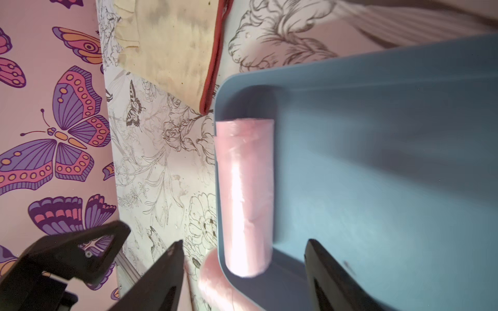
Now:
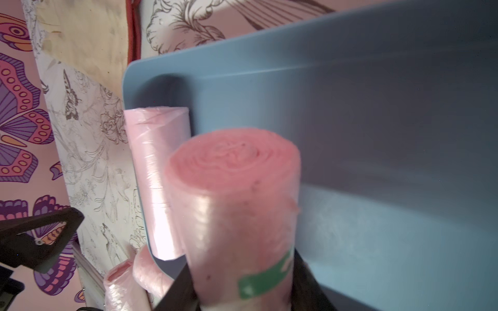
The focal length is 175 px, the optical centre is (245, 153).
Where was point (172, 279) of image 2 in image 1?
[244, 297]
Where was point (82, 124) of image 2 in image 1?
[143, 130]
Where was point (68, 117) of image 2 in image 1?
[128, 124]
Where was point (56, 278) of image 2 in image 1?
hidden
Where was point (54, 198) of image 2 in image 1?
[103, 197]
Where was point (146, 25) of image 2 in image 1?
[230, 38]
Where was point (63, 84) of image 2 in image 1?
[128, 93]
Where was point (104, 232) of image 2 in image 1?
[151, 235]
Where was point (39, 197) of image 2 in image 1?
[92, 195]
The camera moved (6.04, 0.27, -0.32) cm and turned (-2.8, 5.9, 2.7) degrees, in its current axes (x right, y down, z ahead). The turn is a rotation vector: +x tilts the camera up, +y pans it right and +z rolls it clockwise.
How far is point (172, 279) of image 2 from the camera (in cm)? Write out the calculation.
Match in image 1: (244, 297)
Lens distortion: small, but non-square pixels can throw off triangulation
Depth by eye: about 17.5 cm
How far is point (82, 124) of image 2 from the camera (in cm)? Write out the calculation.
Match in image 1: (143, 130)
Lens distortion: small
Without the rotation = (143, 130) rotated by (2.8, -5.9, -2.7) degrees = (115, 125)
Parallax in x = 115 - 82 = 33 px
Pixels from centre = 115 - 245 = -130 px
Depth = (focal length * move right - pixels from centre * move ahead) / parallax = (175 * 6.04 - (-130) * (-0.32)) / 33 = (1057 - 41.6) / 33 = 1015.4 / 33 = 30.8 cm
